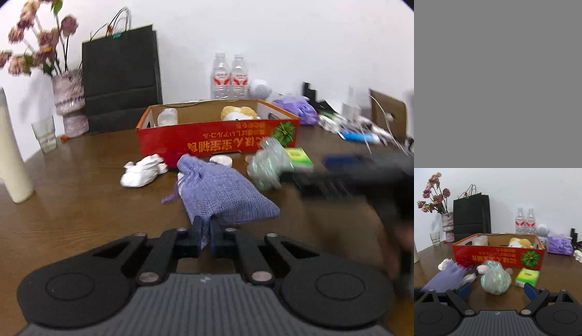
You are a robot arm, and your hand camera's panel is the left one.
depth excess of point (307, 141) over point (247, 240) - 352 mm
3D dist the red cardboard box at (219, 140) to point (140, 158) - 165 mm
est. distance the purple cloth pouch at (219, 192) to point (94, 254) - 98 mm
depth to the purple cloth pouch at (219, 192) - 145 mm
range delta the red cardboard box at (219, 140) minus point (151, 205) - 103 mm
point (94, 254) camera distance - 69 mm
camera range to point (339, 175) - 127 mm
lens-to-point (140, 158) distance - 382 mm
